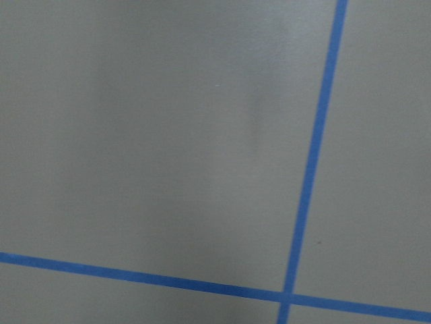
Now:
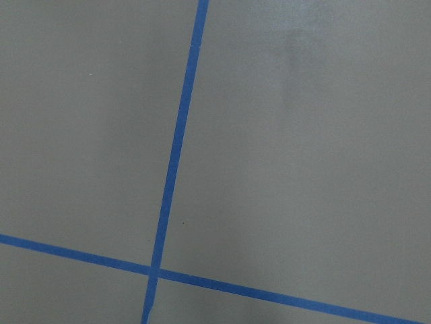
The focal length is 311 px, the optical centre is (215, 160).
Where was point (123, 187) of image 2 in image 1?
[252, 207]
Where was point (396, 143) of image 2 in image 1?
out of view
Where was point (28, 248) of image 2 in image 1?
[144, 278]
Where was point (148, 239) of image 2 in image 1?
[280, 263]
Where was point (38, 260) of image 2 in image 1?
[155, 291]
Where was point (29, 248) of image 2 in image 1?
[145, 278]
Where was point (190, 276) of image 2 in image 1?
[326, 300]
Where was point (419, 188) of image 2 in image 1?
out of view
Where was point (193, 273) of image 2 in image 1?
[330, 296]
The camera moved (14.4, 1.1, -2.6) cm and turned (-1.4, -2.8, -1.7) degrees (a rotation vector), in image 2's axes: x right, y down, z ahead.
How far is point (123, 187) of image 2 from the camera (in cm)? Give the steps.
In image 1: (252, 207)
Lens distortion: small
Without the rotation = (252, 207) rotated by (1.4, 2.8, 1.7) degrees = (266, 201)
Disparity in x = 266 − 123 = 143 px
Pixels from centre = 266 − 215 = 51 px
Depth = (focal length × move right − pixels from centre × move ahead) / disparity = (311 × 14.4 − 51 × (-2.6)) / 143 = (4478.4 − (-132.6)) / 143 = 4611 / 143 = 32.2 cm
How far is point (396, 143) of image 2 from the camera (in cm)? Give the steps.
In image 1: out of view, so can't triangulate
Estimated depth ≈ 29.9 cm
